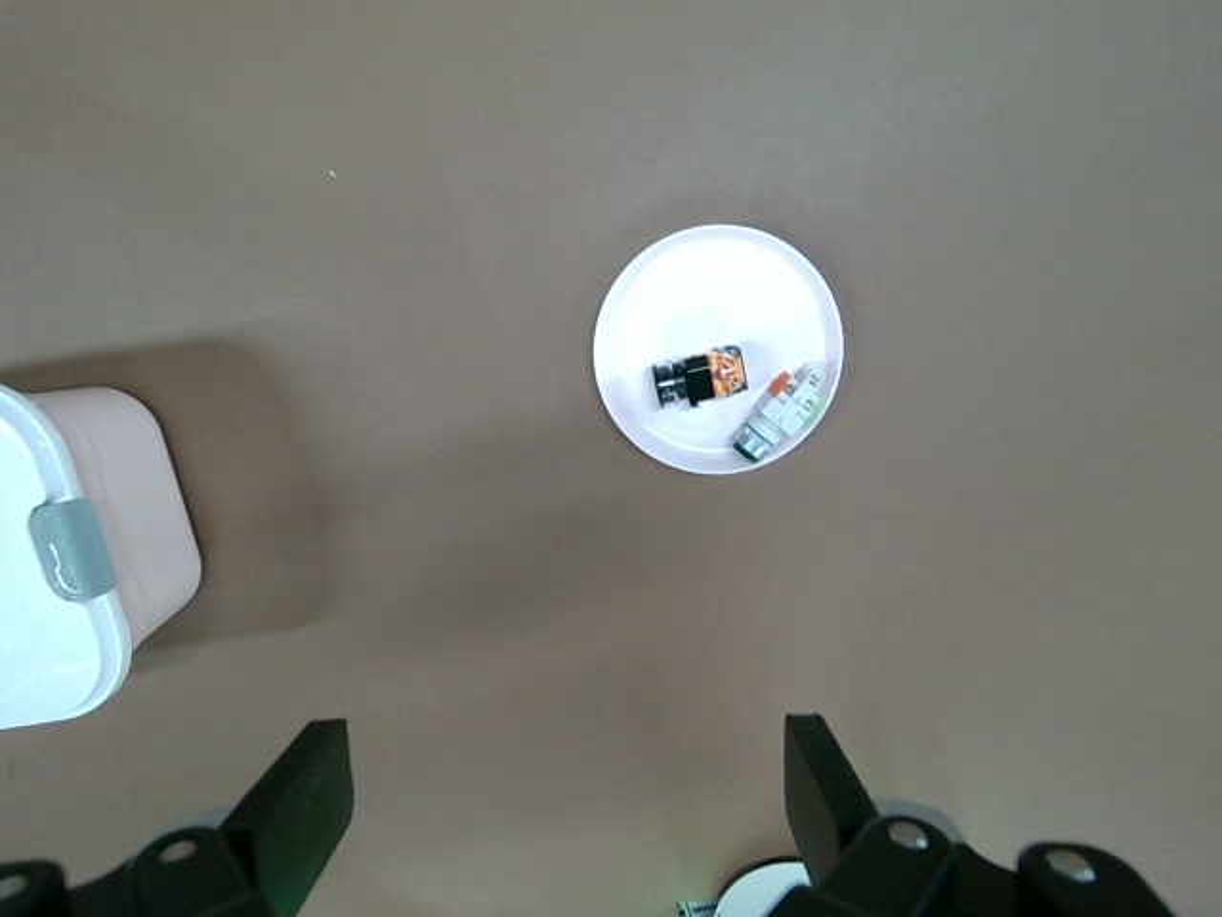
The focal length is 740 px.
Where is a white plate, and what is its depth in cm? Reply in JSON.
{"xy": [707, 287], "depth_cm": 55.4}
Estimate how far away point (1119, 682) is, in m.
0.613
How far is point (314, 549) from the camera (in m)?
0.627
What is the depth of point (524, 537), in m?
0.614
